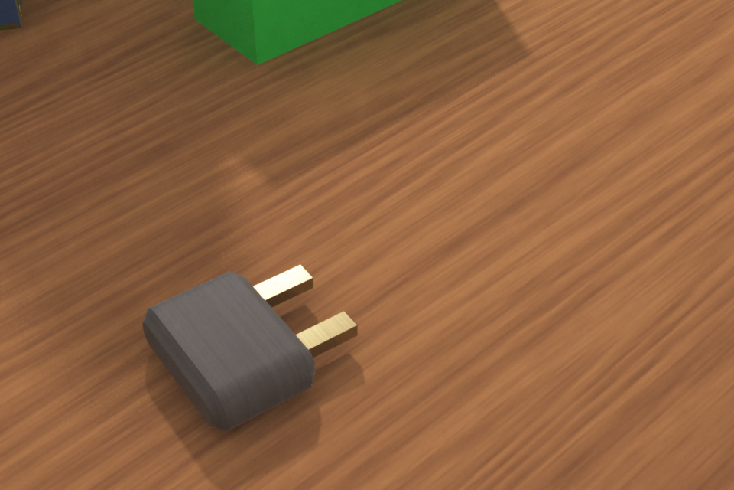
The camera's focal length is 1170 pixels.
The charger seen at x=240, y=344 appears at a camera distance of 29.8 centimeters.
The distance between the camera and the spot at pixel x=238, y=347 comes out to 29.7 centimeters.
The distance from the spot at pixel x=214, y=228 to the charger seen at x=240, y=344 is 6.4 centimeters.
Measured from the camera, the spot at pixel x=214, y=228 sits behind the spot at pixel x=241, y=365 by 6.0 centimeters.
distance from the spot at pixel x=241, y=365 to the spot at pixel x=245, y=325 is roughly 1.4 centimeters
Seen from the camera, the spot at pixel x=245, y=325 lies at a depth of 30.3 centimeters.
